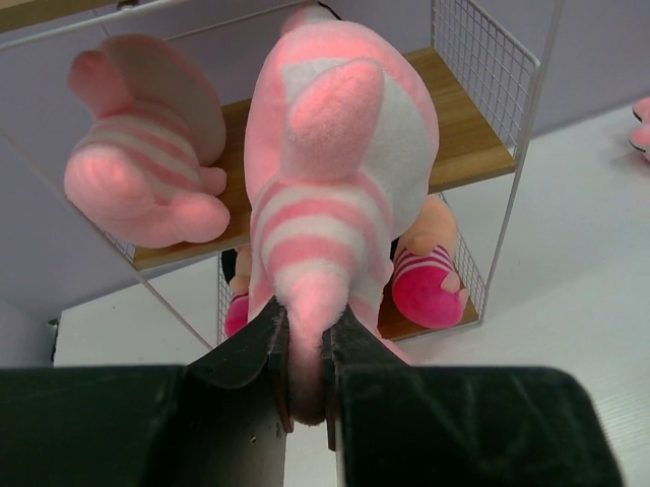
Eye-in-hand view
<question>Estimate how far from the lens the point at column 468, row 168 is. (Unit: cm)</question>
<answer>28.2</answer>
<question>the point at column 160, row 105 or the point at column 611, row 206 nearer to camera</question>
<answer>point at column 160, row 105</answer>
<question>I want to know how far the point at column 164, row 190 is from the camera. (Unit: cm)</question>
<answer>25.1</answer>
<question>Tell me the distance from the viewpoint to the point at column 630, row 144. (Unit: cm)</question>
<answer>59.0</answer>
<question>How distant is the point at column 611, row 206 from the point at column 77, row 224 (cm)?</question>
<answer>70.9</answer>
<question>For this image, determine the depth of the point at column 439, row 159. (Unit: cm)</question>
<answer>29.3</answer>
